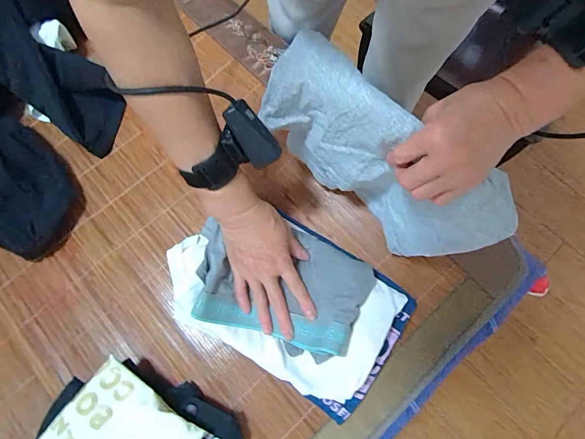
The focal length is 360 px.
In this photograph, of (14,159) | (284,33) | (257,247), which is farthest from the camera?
(284,33)

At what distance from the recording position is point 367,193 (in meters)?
0.51

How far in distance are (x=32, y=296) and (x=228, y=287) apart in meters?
0.29

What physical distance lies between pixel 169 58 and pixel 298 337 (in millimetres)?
337

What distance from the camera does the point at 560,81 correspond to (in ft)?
0.96

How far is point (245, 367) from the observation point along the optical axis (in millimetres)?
488

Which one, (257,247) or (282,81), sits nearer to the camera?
(282,81)

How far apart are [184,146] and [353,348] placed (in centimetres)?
31.0

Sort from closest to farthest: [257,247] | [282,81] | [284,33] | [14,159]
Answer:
[282,81] < [257,247] < [14,159] < [284,33]

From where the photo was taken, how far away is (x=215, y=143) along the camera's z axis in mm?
367

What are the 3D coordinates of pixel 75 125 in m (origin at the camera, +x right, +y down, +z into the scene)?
(-0.338, -0.146, 0.562)

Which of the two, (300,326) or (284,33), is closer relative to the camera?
(300,326)

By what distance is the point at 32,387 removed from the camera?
492 mm

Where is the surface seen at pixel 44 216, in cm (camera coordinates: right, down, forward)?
(-37.3, -0.4, 54.2)

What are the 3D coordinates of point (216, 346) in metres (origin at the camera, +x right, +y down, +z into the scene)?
(-0.104, 0.175, 0.495)

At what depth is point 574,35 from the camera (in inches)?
11.11

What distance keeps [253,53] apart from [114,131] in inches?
10.68

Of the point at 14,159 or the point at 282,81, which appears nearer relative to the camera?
the point at 282,81

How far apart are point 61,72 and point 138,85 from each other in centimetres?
36.5

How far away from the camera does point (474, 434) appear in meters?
0.91

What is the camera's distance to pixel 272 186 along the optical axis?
564 millimetres

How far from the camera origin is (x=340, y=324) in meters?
0.43

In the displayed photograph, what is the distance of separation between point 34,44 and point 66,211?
0.27m
